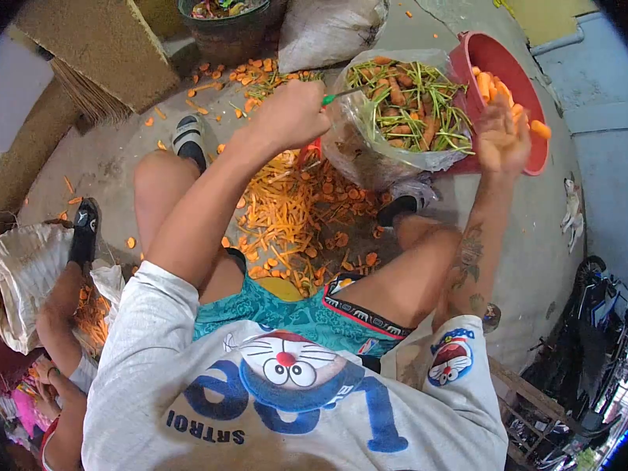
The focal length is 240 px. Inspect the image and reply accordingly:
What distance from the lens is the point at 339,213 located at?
33.84 inches

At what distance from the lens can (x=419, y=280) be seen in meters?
0.402

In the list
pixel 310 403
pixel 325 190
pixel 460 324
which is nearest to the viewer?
pixel 310 403

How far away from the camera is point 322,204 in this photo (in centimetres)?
85.3

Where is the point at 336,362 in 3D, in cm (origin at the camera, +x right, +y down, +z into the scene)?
(2.8, 15.7, 27.0)

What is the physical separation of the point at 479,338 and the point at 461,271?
0.109 m

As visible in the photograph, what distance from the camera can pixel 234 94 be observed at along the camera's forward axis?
2.448 ft

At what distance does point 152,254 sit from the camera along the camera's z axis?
25.0 centimetres

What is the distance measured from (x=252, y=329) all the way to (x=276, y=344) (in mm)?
112

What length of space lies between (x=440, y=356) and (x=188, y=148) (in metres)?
0.832

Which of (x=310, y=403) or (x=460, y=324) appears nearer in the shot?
(x=310, y=403)

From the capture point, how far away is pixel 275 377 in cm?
23.9

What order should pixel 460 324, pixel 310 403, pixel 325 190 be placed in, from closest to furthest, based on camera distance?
1. pixel 310 403
2. pixel 460 324
3. pixel 325 190

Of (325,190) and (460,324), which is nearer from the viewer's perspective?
(460,324)

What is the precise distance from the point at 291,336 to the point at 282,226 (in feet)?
1.842

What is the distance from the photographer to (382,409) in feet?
0.670

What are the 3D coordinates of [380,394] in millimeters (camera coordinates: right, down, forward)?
(76, 179, 223)

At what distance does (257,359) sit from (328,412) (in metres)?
0.102

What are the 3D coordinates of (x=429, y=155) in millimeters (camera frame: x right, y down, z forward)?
(250, -173, 460)

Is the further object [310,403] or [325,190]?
[325,190]

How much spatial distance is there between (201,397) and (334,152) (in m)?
0.629

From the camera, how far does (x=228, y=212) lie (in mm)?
267

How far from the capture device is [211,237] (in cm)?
26.8
